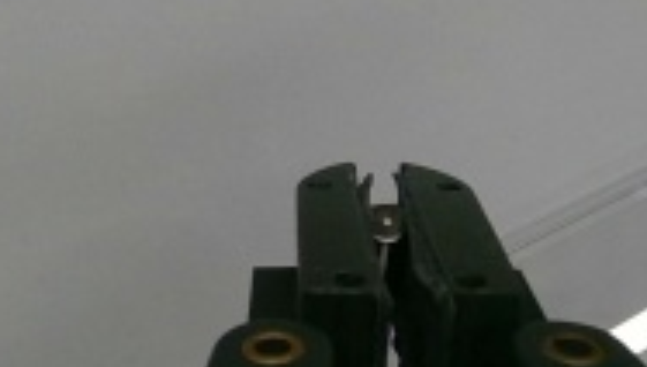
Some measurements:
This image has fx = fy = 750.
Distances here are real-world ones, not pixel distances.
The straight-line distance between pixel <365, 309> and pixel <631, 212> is 11.7 cm.
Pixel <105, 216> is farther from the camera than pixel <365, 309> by 9.5 cm.
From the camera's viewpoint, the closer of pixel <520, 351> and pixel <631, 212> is pixel <520, 351>.
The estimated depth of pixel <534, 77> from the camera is 19.9 cm.
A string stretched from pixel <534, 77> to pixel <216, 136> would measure 8.4 cm.
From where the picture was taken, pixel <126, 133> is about 18.9 cm away.
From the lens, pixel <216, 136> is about 18.8 cm away.
